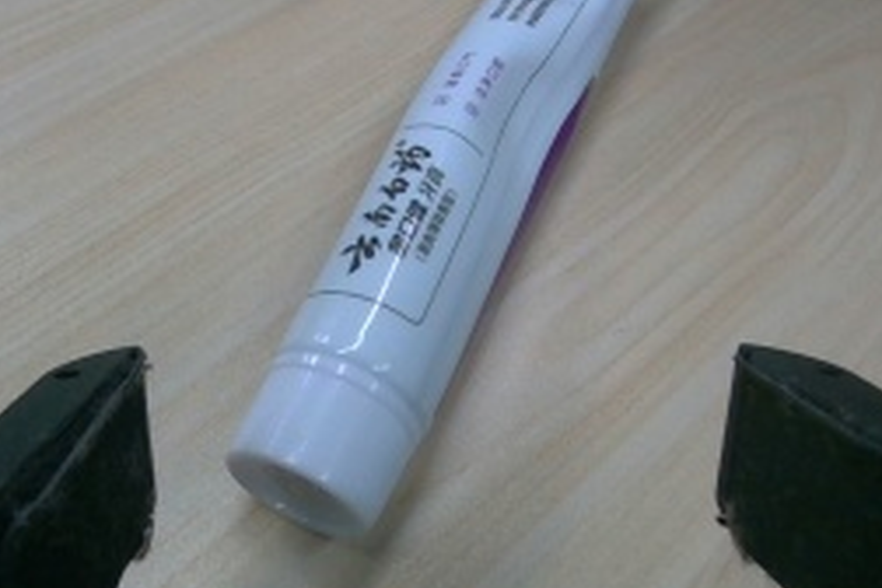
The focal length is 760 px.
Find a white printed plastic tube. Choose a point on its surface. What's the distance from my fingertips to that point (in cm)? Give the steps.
Where the fingertips would meet: pixel (442, 383), depth ≈ 11.4 cm
White printed plastic tube: pixel (337, 418), depth ≈ 11.7 cm
Ahead = object depth - fingertip depth = 11.7 - 11.4 = 0.3 cm
Right of the fingertips ≈ -1.6 cm
Down from the fingertips ≈ 0.6 cm
Straight-line distance = sqrt(ahead^2 + right^2 + down^2) = sqrt(0.3^2 + (-1.6)^2 + 0.6^2) = 1.7 cm
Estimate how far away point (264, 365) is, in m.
0.152
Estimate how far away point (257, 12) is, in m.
0.212
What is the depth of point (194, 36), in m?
0.205
